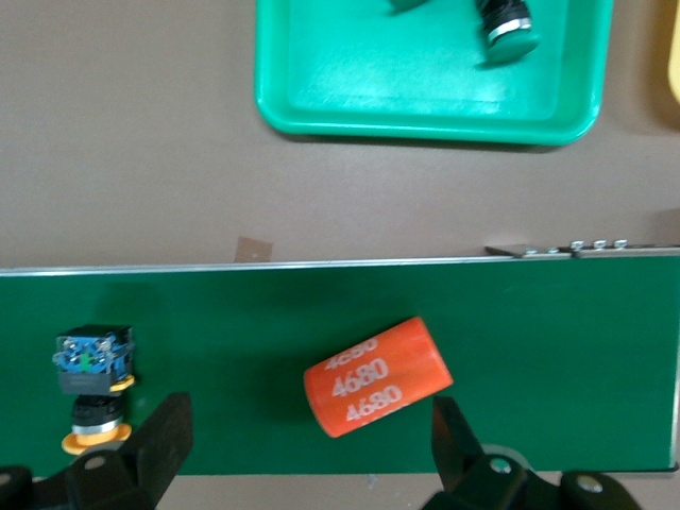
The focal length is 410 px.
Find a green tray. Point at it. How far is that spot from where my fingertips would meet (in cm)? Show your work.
Where the fingertips would meet: pixel (315, 406), depth ~ 16.4 cm
Green tray: pixel (425, 112), depth ~ 32.2 cm
Forward = object depth - fingertip depth = 32.2 - 16.4 = 15.8 cm
Right of the fingertips ~ 7.6 cm
Down from the fingertips ~ -17.3 cm
Distance = sqrt(forward**2 + right**2 + down**2) = sqrt(15.8**2 + 7.6**2 + (-17.3)**2) = 24.6 cm
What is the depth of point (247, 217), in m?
0.337
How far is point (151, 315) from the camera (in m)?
0.275
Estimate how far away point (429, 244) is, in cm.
33.6
